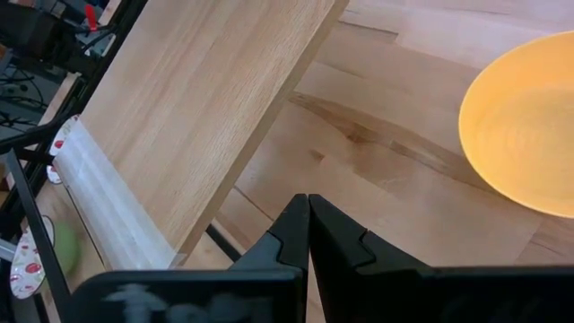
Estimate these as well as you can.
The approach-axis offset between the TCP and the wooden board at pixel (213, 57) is 114 mm.
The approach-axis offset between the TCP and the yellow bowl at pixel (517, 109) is 124 mm.
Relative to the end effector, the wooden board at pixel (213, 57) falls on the left.
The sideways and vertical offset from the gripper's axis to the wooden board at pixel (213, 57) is 59 mm to the left and 52 mm up.
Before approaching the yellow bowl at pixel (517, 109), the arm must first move 165 mm to the right and 16 mm up.
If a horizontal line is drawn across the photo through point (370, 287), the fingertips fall above it.
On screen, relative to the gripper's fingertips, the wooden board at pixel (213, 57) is higher.
